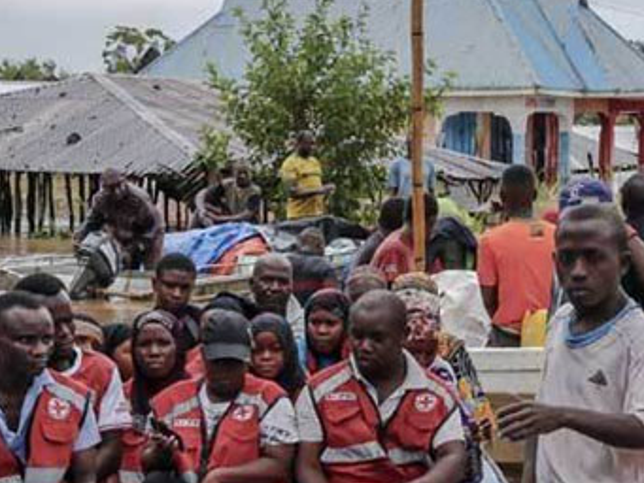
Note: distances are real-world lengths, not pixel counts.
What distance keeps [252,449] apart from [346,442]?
401 millimetres

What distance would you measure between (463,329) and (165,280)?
11.6 ft

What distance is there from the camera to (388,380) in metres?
6.09

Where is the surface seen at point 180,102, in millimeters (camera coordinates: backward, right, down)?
(-36534, -2686, -2635)

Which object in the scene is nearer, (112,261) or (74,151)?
(112,261)

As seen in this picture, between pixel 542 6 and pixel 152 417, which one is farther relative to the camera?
pixel 542 6

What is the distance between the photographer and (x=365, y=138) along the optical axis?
87.3 ft

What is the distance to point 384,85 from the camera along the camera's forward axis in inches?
1062

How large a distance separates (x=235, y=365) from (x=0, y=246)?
99.6 feet

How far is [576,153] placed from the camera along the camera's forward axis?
44.3m

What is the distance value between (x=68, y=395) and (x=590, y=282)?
192 centimetres

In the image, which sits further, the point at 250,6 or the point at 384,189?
the point at 250,6

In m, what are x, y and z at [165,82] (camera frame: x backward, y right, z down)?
(-37.65, -3.06, -3.12)

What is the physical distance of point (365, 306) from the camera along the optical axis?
19.7ft

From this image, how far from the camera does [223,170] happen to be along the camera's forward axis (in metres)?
28.1

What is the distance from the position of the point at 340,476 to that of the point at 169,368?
1.33 m

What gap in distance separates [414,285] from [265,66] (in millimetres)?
18943

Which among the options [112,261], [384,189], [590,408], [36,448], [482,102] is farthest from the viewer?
[482,102]

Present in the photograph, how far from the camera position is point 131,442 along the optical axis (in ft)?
21.9

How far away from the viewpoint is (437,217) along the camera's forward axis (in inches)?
477

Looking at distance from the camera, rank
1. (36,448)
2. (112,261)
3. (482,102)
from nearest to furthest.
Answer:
1. (36,448)
2. (112,261)
3. (482,102)

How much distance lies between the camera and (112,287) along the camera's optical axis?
846 inches

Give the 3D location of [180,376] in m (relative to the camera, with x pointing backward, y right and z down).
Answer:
(-7.41, -0.55, 0.52)
